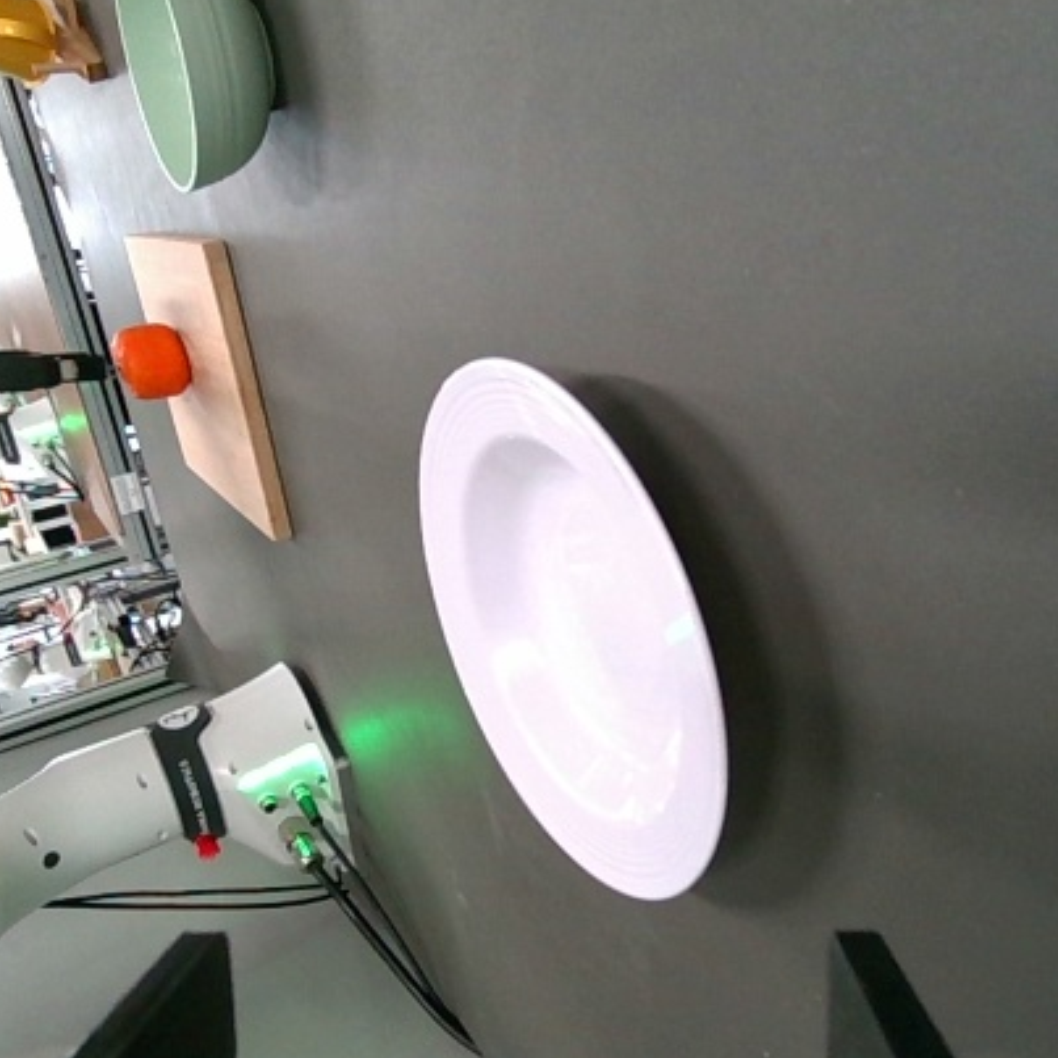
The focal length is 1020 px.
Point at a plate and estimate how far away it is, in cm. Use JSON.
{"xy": [571, 662], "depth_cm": 43.9}
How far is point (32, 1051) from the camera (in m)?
0.91
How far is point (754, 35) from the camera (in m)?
0.26
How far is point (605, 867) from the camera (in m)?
0.42
